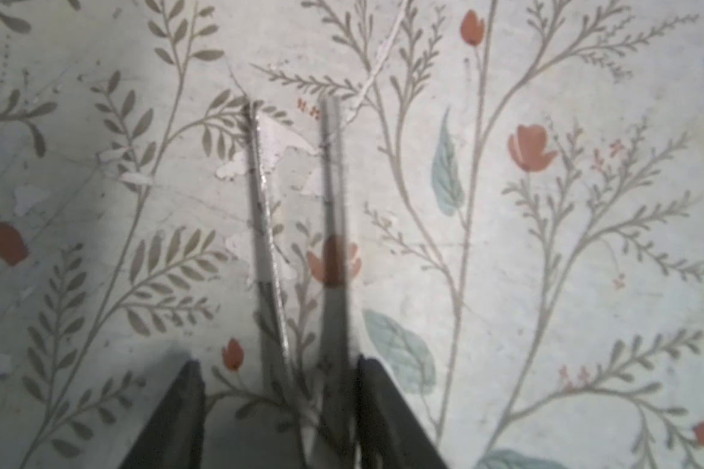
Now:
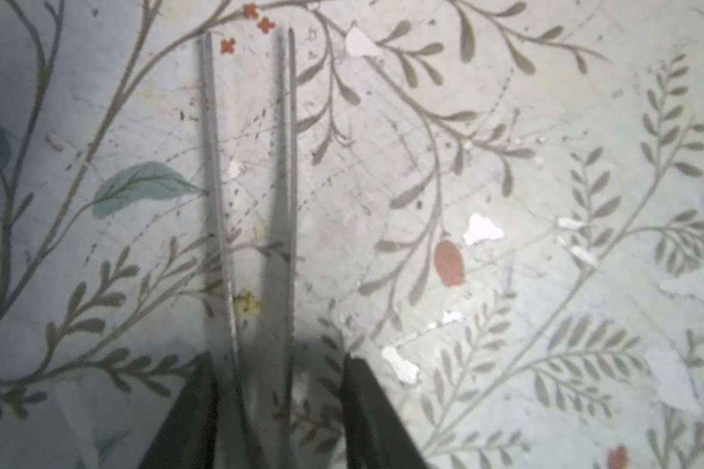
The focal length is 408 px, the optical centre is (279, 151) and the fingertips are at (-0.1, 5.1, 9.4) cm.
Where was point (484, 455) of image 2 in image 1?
[102, 408]
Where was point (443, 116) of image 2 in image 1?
out of view
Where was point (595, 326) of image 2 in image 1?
[169, 240]
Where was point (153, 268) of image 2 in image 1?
out of view
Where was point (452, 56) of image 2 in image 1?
out of view
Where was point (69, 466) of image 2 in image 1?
out of view
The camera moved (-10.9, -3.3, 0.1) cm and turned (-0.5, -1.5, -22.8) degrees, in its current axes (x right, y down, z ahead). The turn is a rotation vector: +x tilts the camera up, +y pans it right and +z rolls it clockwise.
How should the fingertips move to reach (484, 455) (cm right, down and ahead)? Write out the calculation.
Match in image 1: (102, 408)
Lens distortion: small
With the camera's turn undone = (102, 408) rotated by (0.5, 1.5, 22.8) degrees = (32, 315)
Parallax in x = 32 - 484 = -452 px
Pixels from centre = 32 - 279 = -247 px
Depth = (focal length × move right - pixels from centre × move ahead) / parallax = (408 × (-10.9) - (-247) × 0.1) / (-452) = (-4447.2 - (-24.7)) / (-452) = -4422.5 / (-452) = 9.8 cm
Right of the camera ≈ 4.9 cm
Down from the camera ≈ 6.9 cm
Offset = (right, down, depth) - fingertips = (4.9, 6.9, 9.8) - (-0.1, 5.1, 9.4) = (5.0, 1.8, 0.4) cm
Would closing now pinch that exact spot? no
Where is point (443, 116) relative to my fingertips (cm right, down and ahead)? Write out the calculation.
Match in image 1: out of view, so can't triangulate
Depth by eye ≈ 10.2 cm
Right of the camera = (x - centre x) × depth / focal length = (443 - 279) × 10.2 / 408 = 4.1 cm
Down from the camera = (y - centre y) × depth / focal length = (116 - 151) × 10.2 / 408 = -0.9 cm
Offset = (right, down, depth) - fingertips = (4.1, -0.9, 10.2) - (-0.1, 5.1, 9.4) = (4.2, -6.0, 0.8) cm
Would closing now pinch that exact spot? no
